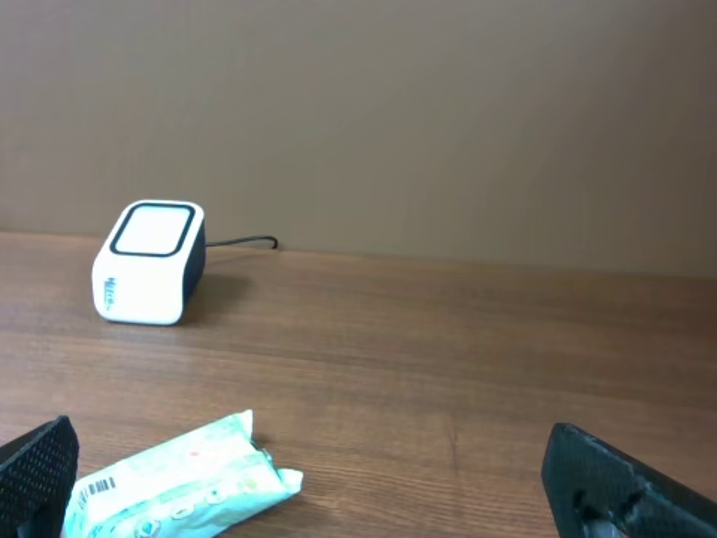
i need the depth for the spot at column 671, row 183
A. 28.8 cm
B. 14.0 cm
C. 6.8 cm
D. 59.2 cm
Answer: D
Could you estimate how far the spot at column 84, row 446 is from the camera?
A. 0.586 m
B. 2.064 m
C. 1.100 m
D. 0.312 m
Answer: D
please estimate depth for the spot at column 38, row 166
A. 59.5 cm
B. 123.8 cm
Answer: A
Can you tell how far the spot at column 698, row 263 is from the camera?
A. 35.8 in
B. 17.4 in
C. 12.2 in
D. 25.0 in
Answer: D
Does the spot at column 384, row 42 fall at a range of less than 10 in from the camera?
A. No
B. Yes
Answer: A
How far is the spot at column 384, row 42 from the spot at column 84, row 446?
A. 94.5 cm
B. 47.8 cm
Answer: B
